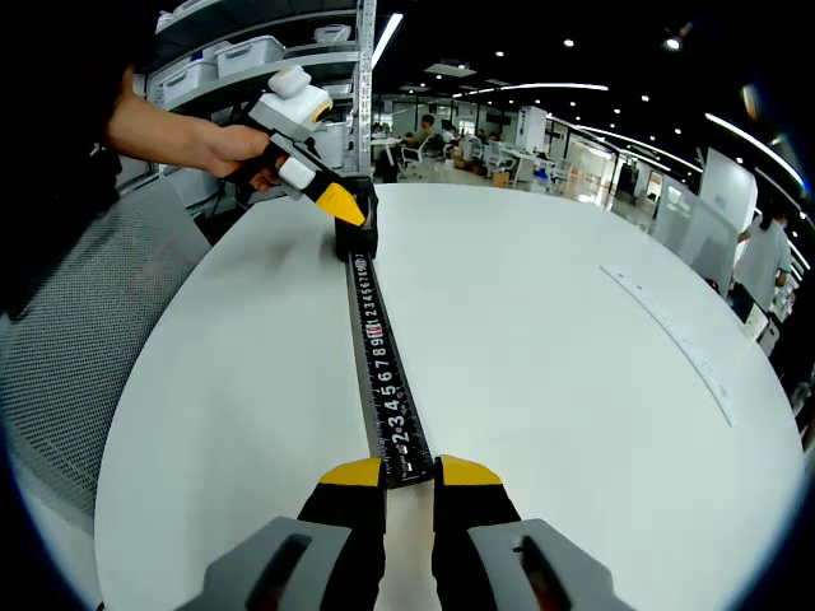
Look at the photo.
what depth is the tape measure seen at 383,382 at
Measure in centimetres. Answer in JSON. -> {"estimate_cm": 15.0}
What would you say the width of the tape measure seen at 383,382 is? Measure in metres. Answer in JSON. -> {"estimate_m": 0.026}
